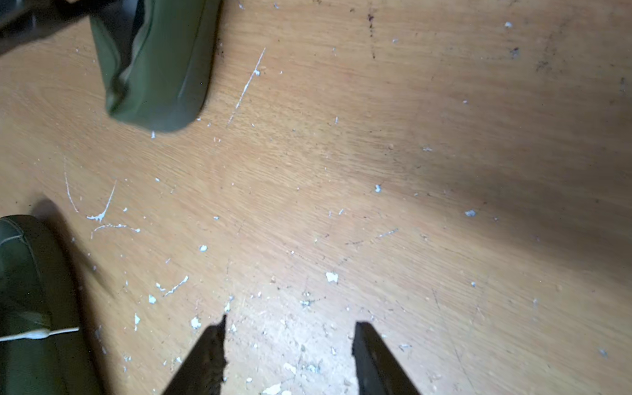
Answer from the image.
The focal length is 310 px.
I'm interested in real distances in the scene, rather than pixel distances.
How far off is point (441, 72) from point (110, 254)? No need to be exact.
30 cm.

Distance of point (616, 333) relative to point (435, 60)? No need to be exact.
13 cm.

Now determine: point (110, 254) or point (328, 122), which is farther from the camera?
Point (110, 254).

how far between point (86, 144) and point (328, 122)
No need to be exact.
26 cm.

Check: point (435, 60) nearer than 8 cm to camera? (Y/N)
N.

Compute the depth of point (86, 144) in camera coordinates. No need to be exact.
29 cm.

Camera-to-point (380, 282) range? No need to be exact.
18 cm.

